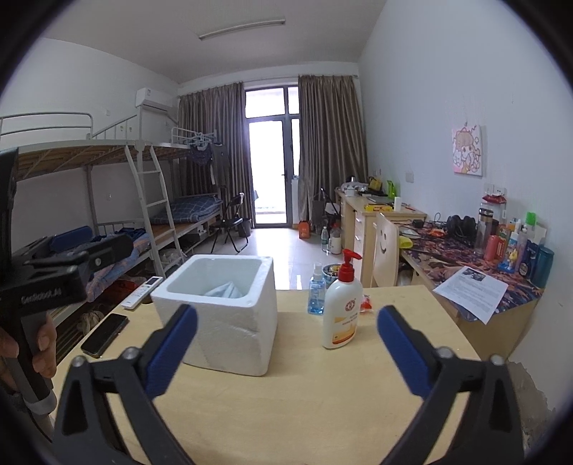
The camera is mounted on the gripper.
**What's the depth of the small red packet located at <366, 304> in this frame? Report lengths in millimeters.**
The camera is 482 mm from the small red packet located at <366, 304>.

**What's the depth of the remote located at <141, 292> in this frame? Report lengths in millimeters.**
The camera is 561 mm from the remote located at <141, 292>.

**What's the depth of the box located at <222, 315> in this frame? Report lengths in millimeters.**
The camera is 286 mm from the box located at <222, 315>.

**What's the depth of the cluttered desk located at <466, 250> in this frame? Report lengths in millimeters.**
The camera is 771 mm from the cluttered desk located at <466, 250>.

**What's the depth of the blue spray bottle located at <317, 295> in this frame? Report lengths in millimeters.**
The camera is 486 mm from the blue spray bottle located at <317, 295>.

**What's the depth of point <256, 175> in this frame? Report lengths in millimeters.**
The camera is 3776 mm from point <256, 175>.

